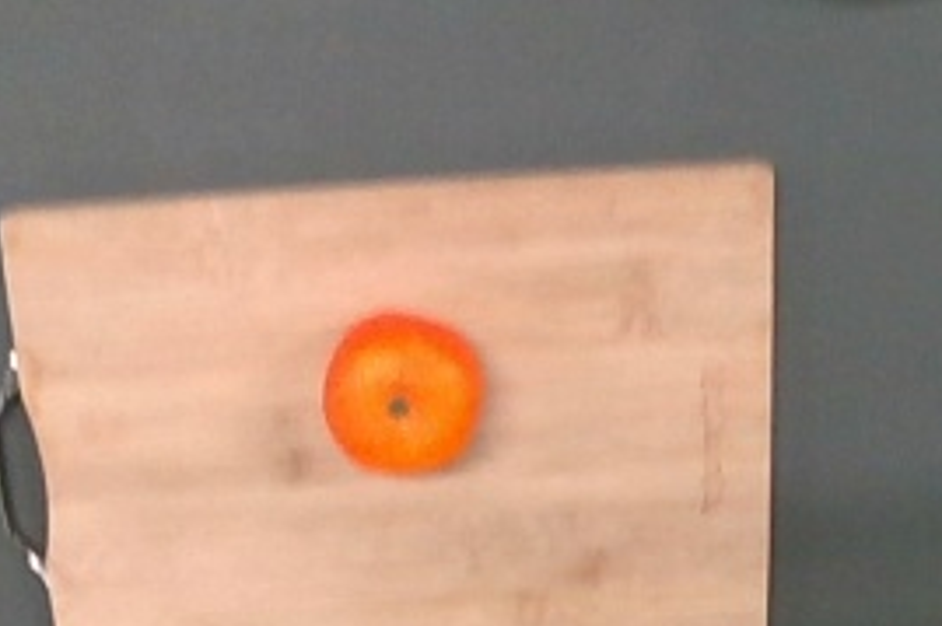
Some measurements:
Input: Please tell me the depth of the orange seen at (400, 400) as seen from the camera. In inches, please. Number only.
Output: 21.2
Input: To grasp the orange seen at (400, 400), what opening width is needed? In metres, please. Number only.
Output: 0.062
